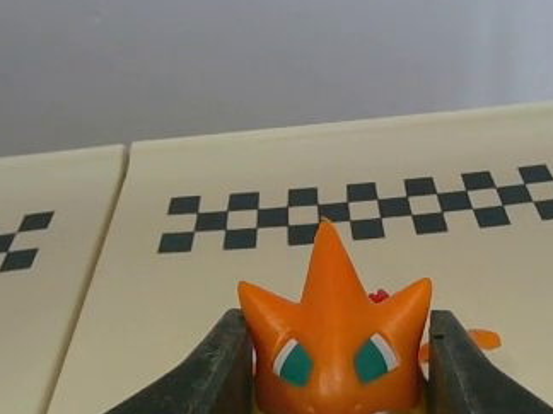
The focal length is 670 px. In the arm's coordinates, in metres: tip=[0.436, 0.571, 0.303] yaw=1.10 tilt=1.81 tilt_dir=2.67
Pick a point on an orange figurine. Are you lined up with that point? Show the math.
Orange figurine: at (337, 370)
Going straight down, the gripper lands at: (345, 328)
Gap right in the image ≈ -0.001 m
Gap up in the image ≈ -0.023 m
Image right, in the arm's axes = (cos(yaw), sin(yaw)) = (cos(1.10), sin(1.10)) = (0.454, 0.891)
Image up, in the arm's axes = (-sin(yaw), cos(yaw)) = (-0.891, 0.454)
Move = gap right × image right + gap up × image up = -0.001 × (0.454, 0.891) + (-0.023) × (-0.891, 0.454) = (0.020, -0.011) m
New position = tip + move = (0.436, 0.571) + (0.020, -0.011) = (0.456, 0.560) m
Distance to move = √(0.020² + (-0.011)²) = 0.023 m
Lined up (within 0.02 m)? 0.023 ≥ 0.02, so no
